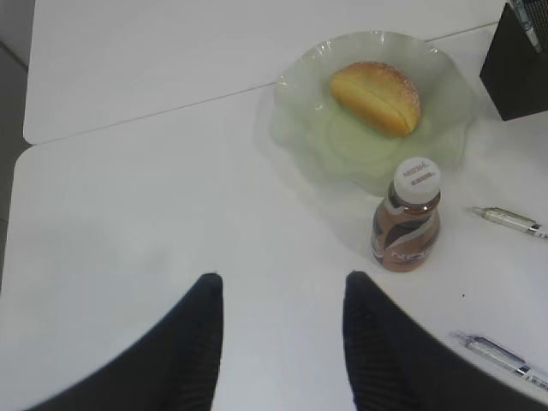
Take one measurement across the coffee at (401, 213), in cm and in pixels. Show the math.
True size ≈ 5.3 cm
Edges: (374, 213), (438, 215)
Size in the image = √((438 - 374)² + (215 - 213)²) = 64 px
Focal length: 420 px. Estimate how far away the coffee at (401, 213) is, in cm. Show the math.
Distance from the camera = focal length × true size / size in the image = 420 × 5.3 / 64 = 34.8 cm
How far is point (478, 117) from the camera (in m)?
0.495
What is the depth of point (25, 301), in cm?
49.2
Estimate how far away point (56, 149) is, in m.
0.585
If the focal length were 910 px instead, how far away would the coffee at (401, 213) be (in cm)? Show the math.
Distance from the camera = focal length × true size / size in the image = 910 × 5.3 / 64 = 75.4 cm
